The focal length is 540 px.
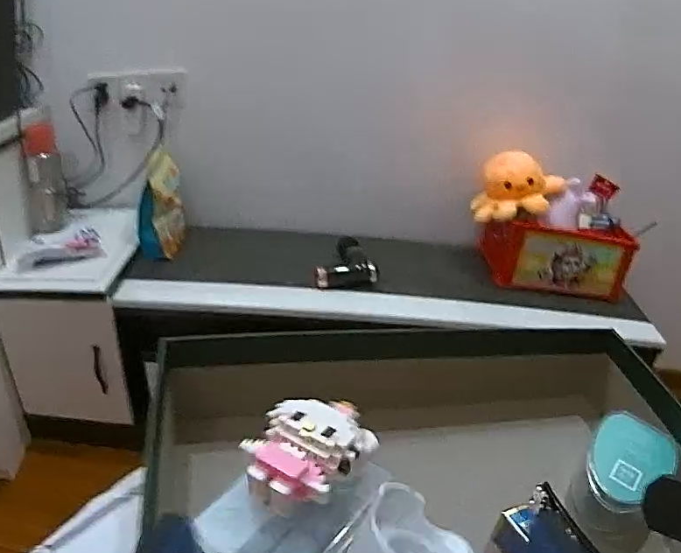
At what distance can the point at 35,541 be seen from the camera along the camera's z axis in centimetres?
89.0

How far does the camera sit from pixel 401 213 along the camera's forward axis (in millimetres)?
1299

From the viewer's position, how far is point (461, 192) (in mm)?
1276

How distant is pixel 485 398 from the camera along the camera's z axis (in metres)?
0.311

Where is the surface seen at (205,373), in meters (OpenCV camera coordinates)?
(-0.071, 0.049, 0.272)

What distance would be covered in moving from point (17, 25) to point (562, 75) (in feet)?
4.110

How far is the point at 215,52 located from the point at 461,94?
0.555 meters

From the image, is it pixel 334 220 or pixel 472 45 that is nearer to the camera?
pixel 472 45

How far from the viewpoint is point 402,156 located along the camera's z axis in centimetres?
123.8

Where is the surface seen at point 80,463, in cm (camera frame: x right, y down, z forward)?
(-61.0, 41.0, 109.6)

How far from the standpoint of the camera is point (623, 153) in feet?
4.001

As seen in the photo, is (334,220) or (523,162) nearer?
(523,162)

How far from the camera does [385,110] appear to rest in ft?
3.901

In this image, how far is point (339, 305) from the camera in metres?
1.009

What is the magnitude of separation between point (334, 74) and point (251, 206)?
372 mm

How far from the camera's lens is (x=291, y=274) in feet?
3.625

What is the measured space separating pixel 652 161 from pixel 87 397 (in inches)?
58.59

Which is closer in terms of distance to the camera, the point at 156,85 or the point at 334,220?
the point at 156,85

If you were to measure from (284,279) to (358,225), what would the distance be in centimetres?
30.5

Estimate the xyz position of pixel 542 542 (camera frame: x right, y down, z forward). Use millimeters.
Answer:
(42, 54, 97)

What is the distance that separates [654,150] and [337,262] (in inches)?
34.34
